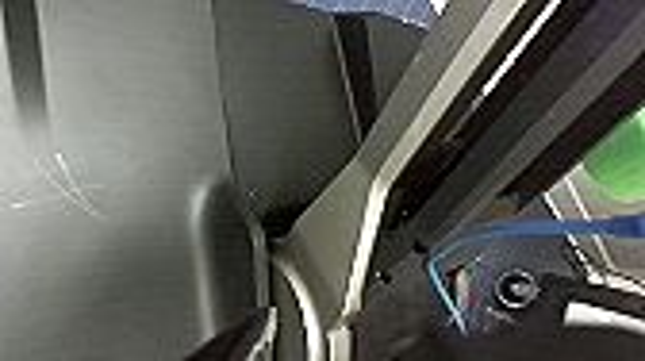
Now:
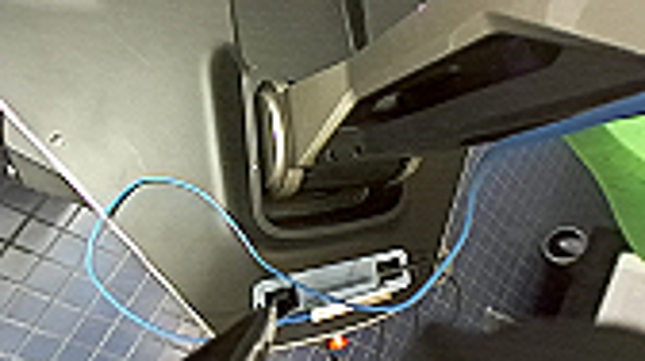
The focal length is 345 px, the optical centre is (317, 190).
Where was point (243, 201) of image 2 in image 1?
out of view
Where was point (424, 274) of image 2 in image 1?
out of view
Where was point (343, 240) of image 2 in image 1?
out of view
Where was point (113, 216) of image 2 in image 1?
out of view
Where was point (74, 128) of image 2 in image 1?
out of view
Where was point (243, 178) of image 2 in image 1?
out of view
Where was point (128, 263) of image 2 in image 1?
out of view
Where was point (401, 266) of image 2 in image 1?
out of view
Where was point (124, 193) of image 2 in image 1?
out of view
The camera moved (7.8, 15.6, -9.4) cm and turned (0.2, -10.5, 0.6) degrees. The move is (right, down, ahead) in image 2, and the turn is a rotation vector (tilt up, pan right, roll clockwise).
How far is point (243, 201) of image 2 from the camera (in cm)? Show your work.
Same point in image 1: out of view, so can't triangulate
Depth by eye ≈ 37.7 cm
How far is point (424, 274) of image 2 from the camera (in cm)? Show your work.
Same point in image 1: out of view, so can't triangulate
Depth by eye ≈ 49.5 cm
